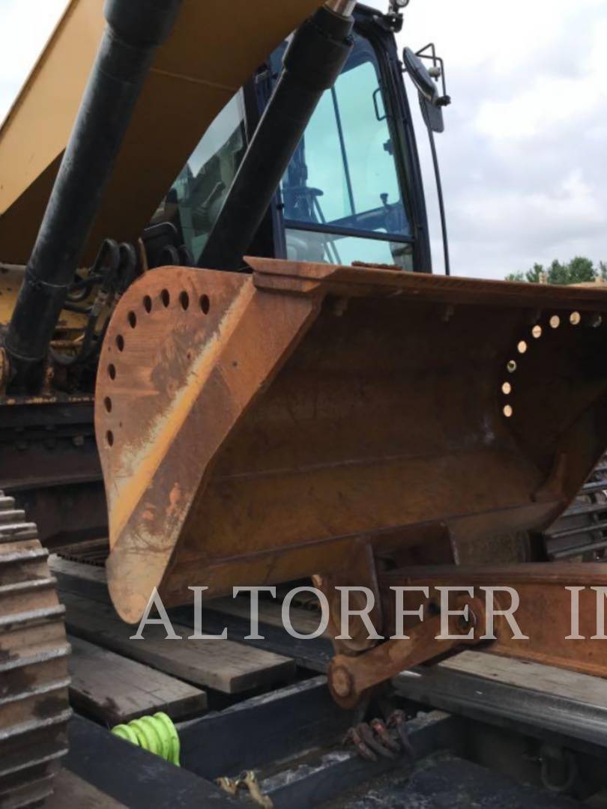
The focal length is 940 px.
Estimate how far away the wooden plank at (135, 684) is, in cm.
249.4
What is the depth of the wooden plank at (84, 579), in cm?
394.0
